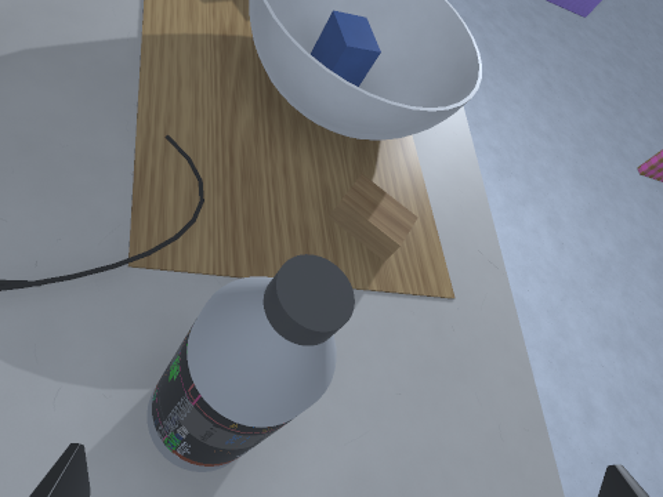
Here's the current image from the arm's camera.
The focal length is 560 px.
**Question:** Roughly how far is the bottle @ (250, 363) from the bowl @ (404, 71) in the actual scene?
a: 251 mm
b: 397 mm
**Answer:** b: 397 mm

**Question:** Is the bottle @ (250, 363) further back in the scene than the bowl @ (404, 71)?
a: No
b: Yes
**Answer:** a: No

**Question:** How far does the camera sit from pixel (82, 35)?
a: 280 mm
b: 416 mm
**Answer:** b: 416 mm

